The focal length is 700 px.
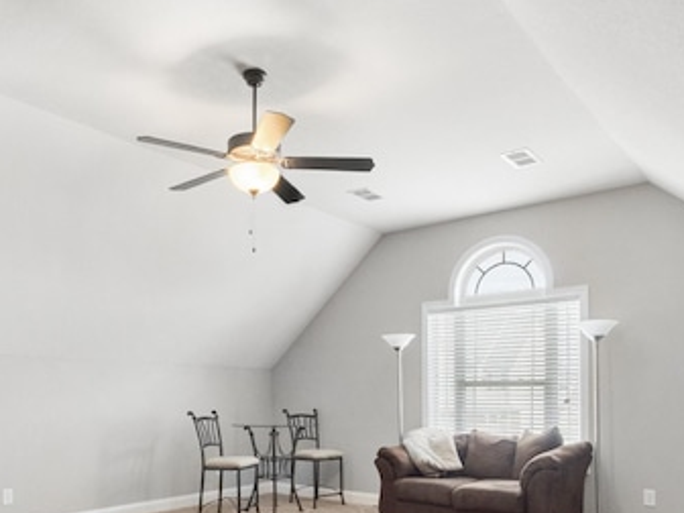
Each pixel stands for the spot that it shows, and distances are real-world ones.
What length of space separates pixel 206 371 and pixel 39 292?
244 cm

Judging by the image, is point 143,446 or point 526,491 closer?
point 526,491

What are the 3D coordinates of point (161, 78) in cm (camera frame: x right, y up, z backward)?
(-100, 98, -388)

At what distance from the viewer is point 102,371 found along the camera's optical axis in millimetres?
6303

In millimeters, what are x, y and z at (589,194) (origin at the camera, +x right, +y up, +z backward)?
(2123, 516, -6278)

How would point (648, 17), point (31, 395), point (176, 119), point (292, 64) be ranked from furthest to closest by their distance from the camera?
point (31, 395), point (176, 119), point (292, 64), point (648, 17)

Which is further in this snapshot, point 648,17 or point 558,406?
point 558,406

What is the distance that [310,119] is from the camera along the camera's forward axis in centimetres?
451

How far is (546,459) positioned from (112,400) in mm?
3870

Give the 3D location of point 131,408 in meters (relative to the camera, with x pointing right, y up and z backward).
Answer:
(-2.05, -1.47, -6.50)

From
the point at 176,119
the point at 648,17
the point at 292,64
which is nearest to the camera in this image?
the point at 648,17

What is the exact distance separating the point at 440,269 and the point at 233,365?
2.54 m

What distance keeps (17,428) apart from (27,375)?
45 centimetres

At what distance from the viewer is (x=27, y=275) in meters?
5.18

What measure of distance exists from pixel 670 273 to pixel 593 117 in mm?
1947

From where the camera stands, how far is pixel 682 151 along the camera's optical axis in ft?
13.0

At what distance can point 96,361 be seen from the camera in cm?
625

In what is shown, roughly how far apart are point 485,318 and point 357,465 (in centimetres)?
209

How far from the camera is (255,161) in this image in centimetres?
373

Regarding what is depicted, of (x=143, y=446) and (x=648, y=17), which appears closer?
(x=648, y=17)

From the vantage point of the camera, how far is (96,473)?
607cm

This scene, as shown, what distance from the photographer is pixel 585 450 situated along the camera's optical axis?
224 inches

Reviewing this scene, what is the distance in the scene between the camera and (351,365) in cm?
752
